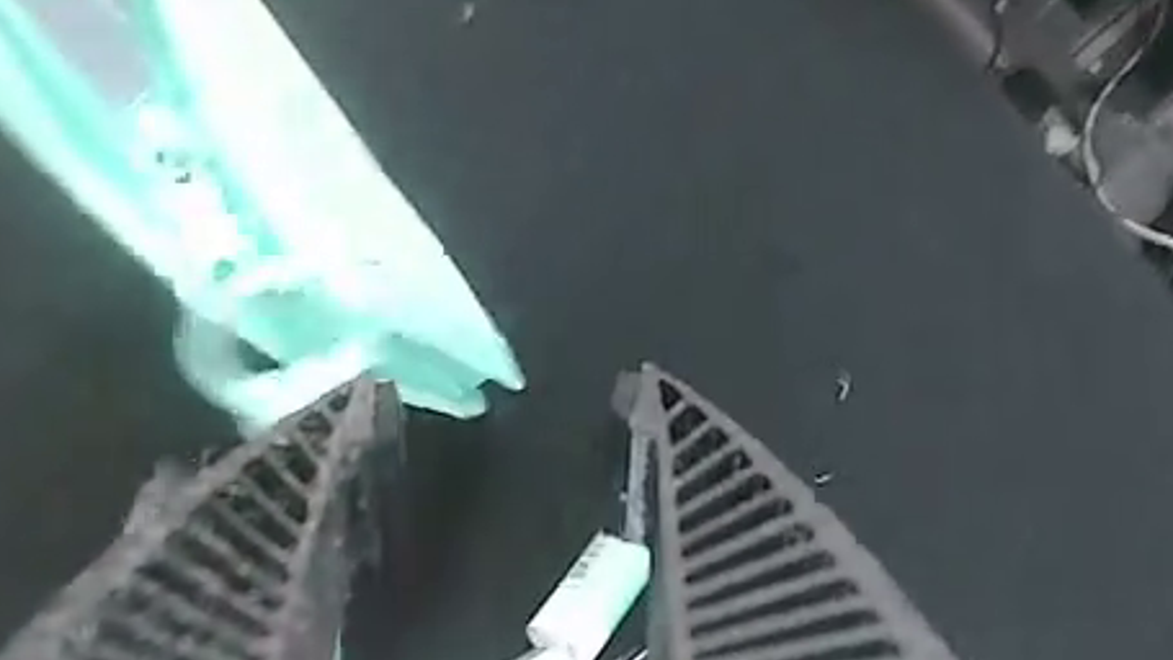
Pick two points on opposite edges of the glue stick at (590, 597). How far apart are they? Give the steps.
True size ≈ 2.1 cm
Edge pixels: (563, 577), (622, 620)
Size in the image = sqrt((622 - 563)^2 + (620 - 577)^2) = 73 px
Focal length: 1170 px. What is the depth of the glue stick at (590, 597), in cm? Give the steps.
Distance from the camera = focal length * true size / size in the image = 1170 * 2.1 / 73 = 33.7 cm
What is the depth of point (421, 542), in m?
0.34
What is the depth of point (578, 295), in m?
0.38
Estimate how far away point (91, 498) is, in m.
0.31
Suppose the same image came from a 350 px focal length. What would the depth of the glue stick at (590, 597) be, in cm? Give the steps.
Distance from the camera = focal length * true size / size in the image = 350 * 2.1 / 73 = 10.1 cm
